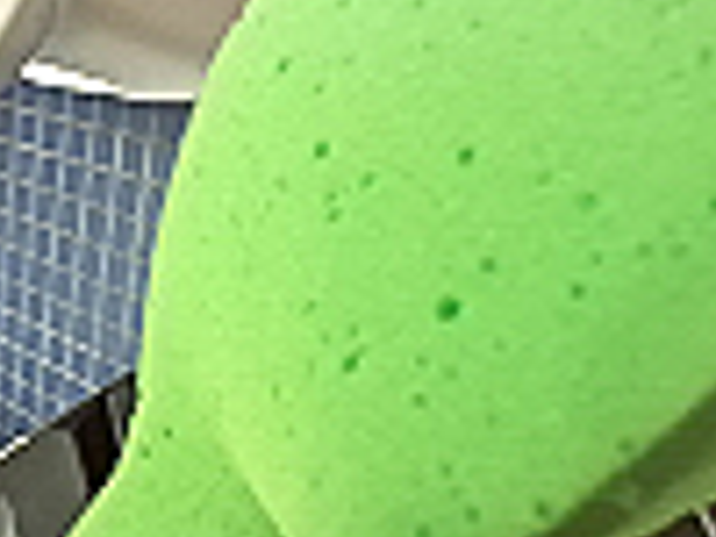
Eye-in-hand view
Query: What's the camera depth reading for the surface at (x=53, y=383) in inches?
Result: 35.5 in
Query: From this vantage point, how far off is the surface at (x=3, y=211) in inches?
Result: 35.8 in
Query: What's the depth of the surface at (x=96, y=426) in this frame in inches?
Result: 21.0 in
